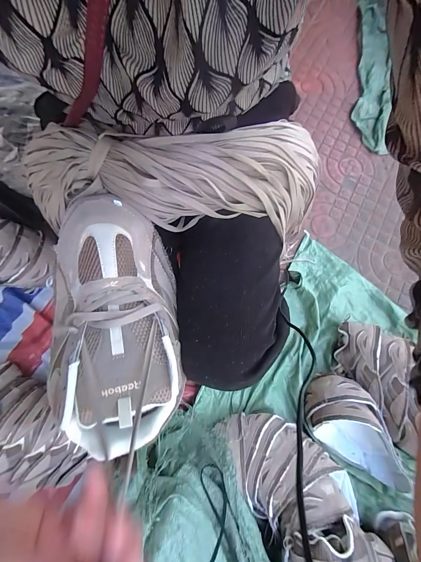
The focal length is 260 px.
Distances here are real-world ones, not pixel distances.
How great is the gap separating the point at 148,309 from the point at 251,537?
535mm

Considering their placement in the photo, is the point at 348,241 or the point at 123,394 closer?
the point at 123,394

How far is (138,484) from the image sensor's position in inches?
20.50

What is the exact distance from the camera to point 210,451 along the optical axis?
569 millimetres

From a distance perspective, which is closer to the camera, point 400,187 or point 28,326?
point 400,187

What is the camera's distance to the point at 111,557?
131mm

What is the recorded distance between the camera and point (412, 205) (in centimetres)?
10.8

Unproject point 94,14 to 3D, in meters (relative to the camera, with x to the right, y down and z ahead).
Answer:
(-0.073, -0.167, 0.164)

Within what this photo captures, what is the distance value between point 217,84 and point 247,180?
0.386 ft

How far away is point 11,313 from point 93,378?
2.183ft

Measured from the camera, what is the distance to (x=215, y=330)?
266mm

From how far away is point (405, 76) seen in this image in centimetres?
10.0

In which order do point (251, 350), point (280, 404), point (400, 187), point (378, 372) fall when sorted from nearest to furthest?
point (400, 187) < point (251, 350) < point (378, 372) < point (280, 404)

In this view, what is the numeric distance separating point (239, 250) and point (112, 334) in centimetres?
15.9

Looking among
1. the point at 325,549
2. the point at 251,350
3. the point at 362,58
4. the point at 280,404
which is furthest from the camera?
the point at 362,58

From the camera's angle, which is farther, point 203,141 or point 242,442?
point 242,442

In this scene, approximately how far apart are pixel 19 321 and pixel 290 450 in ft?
2.485

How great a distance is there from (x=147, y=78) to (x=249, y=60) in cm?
7.1

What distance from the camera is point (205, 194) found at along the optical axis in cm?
28.7

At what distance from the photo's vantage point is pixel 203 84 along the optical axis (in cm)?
17.6

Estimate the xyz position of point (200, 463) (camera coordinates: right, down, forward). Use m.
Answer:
(-0.021, 0.396, 0.566)

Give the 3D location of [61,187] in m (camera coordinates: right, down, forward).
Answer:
(-0.169, -0.106, 0.295)

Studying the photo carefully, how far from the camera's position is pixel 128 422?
226 mm
